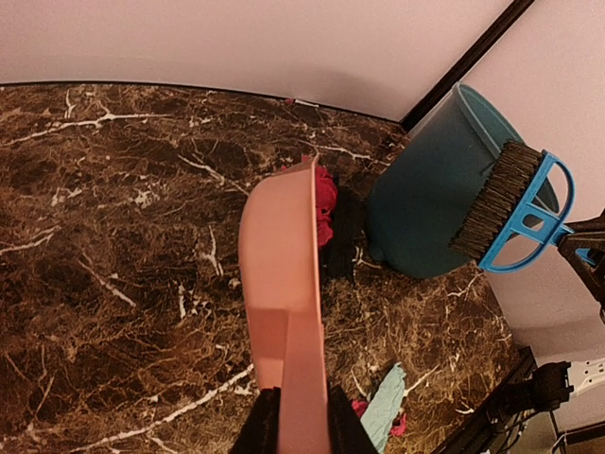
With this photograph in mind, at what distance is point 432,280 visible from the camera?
0.572 m

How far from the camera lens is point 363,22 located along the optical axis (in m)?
0.559

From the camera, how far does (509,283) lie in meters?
0.688

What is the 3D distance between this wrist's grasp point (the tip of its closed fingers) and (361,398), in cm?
34.5

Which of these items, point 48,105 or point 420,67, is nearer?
point 48,105

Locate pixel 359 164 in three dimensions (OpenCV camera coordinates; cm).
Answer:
(13.5, -13.1, 65.2)

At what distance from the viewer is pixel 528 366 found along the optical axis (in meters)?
0.597

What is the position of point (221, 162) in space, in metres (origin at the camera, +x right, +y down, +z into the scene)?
(-0.110, -0.099, 0.478)

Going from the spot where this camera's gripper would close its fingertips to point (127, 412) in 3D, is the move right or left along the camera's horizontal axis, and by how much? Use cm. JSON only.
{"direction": "left", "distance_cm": 16.7}

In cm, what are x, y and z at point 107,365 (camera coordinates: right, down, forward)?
(-18.8, 13.8, 26.9)

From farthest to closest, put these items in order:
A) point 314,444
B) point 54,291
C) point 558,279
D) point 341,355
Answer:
1. point 558,279
2. point 341,355
3. point 54,291
4. point 314,444

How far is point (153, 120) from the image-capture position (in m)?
0.458

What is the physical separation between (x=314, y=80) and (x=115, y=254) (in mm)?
550

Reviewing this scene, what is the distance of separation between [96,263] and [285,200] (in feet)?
0.959

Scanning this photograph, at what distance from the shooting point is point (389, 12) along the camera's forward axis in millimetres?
550

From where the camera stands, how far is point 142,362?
0.289m

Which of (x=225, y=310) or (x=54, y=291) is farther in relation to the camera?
(x=225, y=310)

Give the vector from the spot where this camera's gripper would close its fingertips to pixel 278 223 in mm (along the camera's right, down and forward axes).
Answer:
(-9, -56, 32)

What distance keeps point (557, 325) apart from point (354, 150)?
2.134 ft

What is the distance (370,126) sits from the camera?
2.513 feet

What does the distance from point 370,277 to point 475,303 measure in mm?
302

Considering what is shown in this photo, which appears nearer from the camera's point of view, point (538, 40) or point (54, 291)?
point (54, 291)

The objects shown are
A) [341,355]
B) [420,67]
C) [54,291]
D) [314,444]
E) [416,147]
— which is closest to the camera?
[314,444]

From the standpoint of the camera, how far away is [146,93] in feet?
1.573

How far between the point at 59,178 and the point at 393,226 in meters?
0.472

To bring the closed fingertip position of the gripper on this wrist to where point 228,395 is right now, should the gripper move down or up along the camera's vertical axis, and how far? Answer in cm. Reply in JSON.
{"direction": "down", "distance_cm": 12.6}

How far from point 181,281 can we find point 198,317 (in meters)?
0.046
